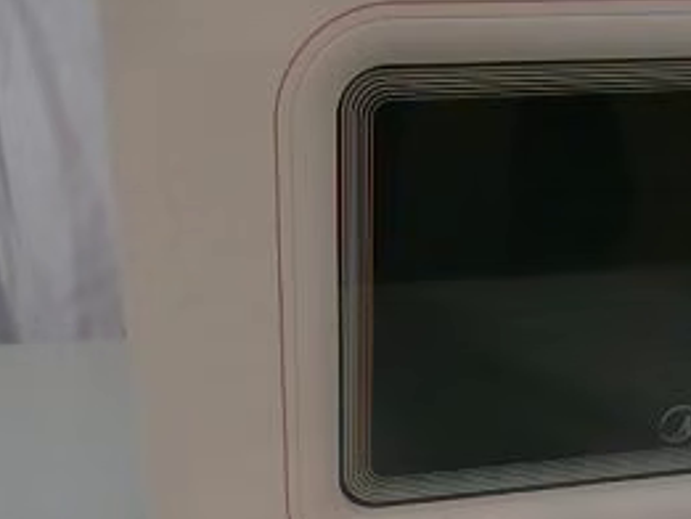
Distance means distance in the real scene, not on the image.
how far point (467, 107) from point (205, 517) Straight line: 0.130 m.
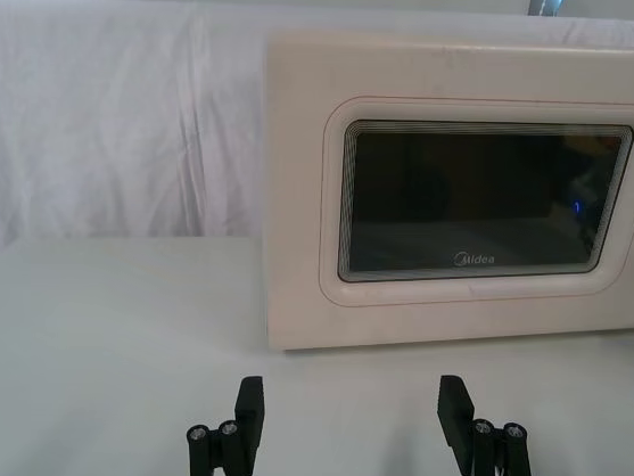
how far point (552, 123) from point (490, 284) Straight line: 0.135 m.
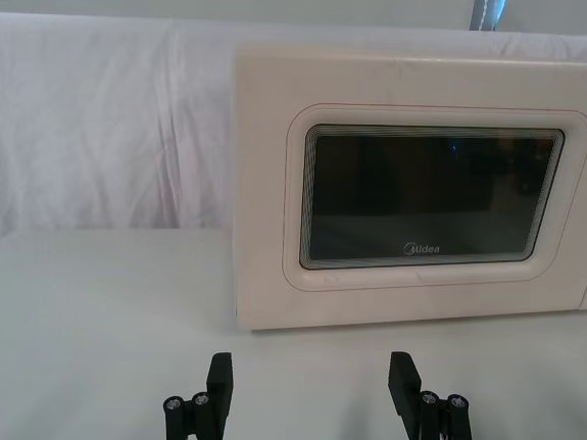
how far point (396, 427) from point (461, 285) Straight line: 0.154 m.
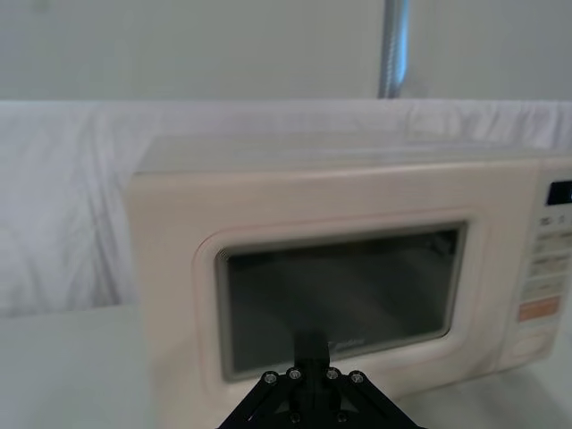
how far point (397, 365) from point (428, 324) Straight line: 0.051 m.
